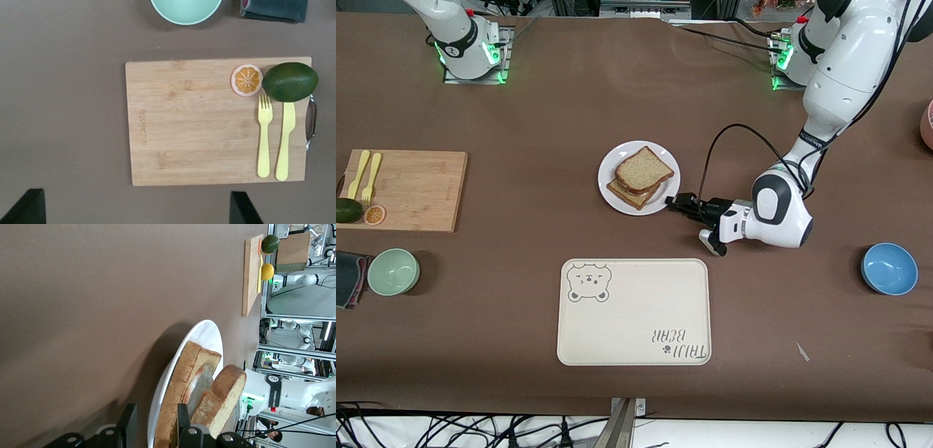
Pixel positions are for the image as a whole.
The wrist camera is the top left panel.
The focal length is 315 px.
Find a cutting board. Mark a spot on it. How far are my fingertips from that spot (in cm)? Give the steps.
Where the fingertips would meet: pixel (140, 198), depth ≈ 16.4 cm
Cutting board: pixel (200, 124), depth ≈ 57.4 cm
Ahead = object depth - fingertip depth = 57.4 - 16.4 = 41.0 cm
Right of the fingertips ≈ 8.2 cm
Down from the fingertips ≈ 1.4 cm
Total distance = sqrt(ahead^2 + right^2 + down^2) = sqrt(41.0^2 + 8.2^2 + 1.4^2) = 41.8 cm
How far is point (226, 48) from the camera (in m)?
0.560
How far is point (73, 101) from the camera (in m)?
0.583
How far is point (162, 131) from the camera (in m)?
0.578
